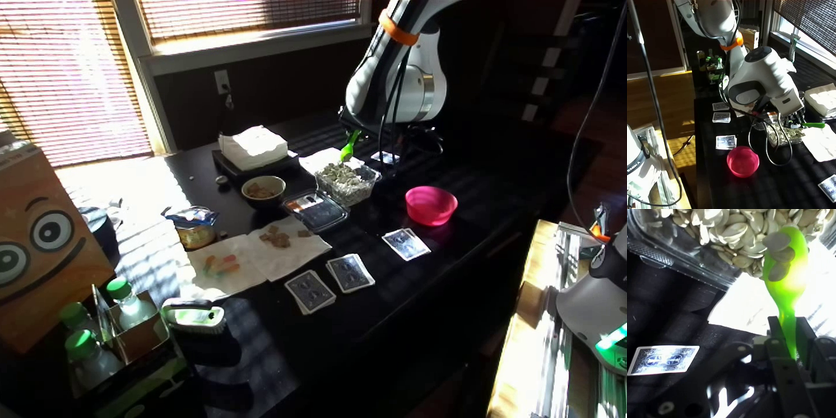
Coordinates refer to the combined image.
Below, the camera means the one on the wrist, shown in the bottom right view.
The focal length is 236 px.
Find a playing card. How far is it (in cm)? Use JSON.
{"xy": [663, 360], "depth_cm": 35.8}
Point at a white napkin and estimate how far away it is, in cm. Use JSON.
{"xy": [739, 308], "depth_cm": 32.4}
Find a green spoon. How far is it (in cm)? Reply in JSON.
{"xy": [785, 294], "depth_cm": 14.4}
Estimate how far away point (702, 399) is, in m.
0.09
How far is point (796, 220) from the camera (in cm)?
21.0
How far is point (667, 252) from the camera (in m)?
0.20
